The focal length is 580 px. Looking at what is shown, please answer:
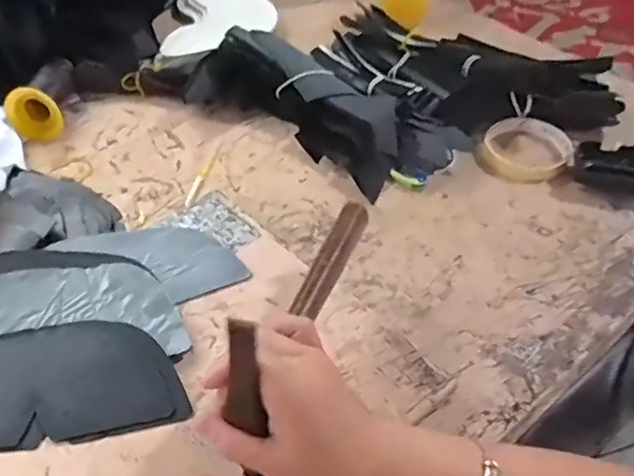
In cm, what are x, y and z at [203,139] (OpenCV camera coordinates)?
(-13.1, -11.0, 67.1)

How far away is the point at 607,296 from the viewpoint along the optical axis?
53.5 cm

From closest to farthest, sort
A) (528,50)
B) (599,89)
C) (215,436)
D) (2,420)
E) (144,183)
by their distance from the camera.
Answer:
(215,436) → (2,420) → (144,183) → (599,89) → (528,50)

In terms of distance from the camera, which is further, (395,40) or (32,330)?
(395,40)

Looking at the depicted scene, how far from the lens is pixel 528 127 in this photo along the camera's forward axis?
68.1 centimetres

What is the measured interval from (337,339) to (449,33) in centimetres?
48.9

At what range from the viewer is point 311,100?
0.66m

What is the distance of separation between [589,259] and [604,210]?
67mm

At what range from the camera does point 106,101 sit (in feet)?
2.34

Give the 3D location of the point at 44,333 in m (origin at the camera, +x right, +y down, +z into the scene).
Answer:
(-0.219, 0.076, 0.438)

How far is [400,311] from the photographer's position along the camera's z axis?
51.9 centimetres

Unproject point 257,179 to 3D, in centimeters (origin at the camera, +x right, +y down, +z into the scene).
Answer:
(-6.7, -6.1, 63.4)

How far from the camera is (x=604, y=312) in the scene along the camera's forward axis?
526 mm

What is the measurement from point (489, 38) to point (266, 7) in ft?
0.94

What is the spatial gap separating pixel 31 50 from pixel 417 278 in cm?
52.7

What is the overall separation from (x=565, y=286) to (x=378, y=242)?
16.4 cm

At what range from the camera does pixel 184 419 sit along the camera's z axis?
416mm

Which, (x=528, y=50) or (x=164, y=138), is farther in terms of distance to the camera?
(x=528, y=50)

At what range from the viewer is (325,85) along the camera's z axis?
677mm

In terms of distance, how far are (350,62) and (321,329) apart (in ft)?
1.31

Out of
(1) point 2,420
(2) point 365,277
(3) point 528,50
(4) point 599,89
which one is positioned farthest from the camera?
(3) point 528,50

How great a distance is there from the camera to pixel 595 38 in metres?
2.12

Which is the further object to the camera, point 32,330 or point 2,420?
point 32,330
